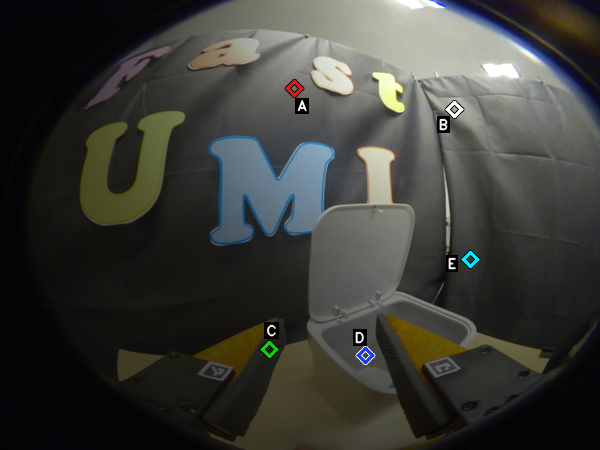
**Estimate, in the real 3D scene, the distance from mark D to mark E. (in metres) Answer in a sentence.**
That's roughly 0.706 metres.

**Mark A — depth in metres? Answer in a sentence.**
The camera is 0.557 metres from mark A.

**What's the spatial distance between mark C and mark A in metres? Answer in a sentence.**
That's roughly 0.782 metres.

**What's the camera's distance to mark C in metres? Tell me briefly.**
0.098 metres.

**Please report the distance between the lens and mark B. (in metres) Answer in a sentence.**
It's roughly 0.658 metres from the lens.

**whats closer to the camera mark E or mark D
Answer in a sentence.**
It's mark D.

